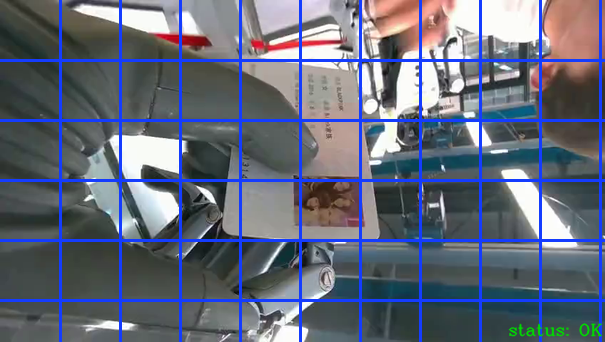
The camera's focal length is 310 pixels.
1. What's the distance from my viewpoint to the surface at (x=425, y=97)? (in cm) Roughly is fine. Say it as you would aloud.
one hundred ninety-one centimetres
